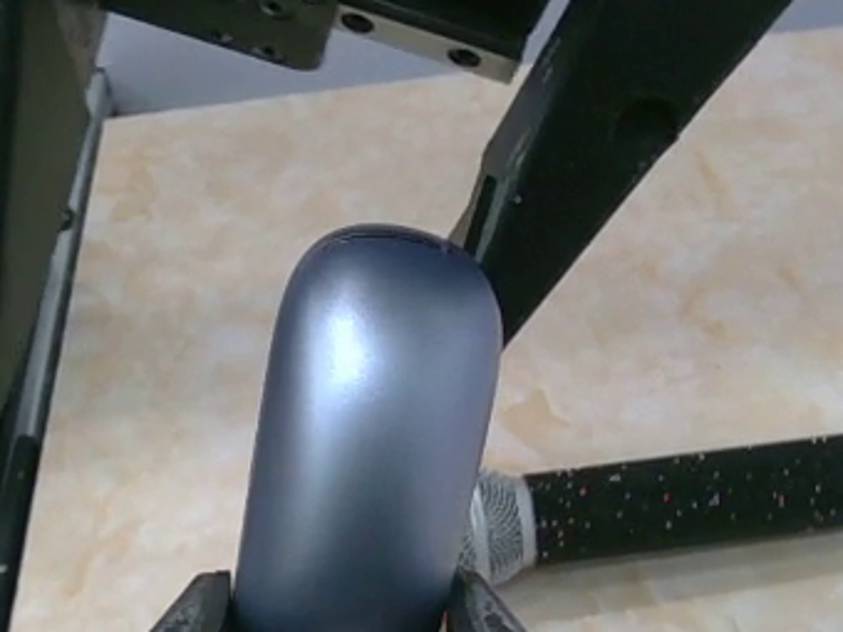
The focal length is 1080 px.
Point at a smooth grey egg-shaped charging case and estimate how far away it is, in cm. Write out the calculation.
Location: (385, 333)
Endpoints: (254, 455), (470, 490)
Size in the image = √((470 − 254)² + (490 − 455)²) = 219 px
True size ≈ 2.5 cm
Distance from the camera = focal length × true size ÷ size in the image = 1080 × 2.5 ÷ 219 = 12.3 cm
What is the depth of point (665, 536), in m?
0.436
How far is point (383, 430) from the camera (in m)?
0.115
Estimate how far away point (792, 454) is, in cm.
44.4
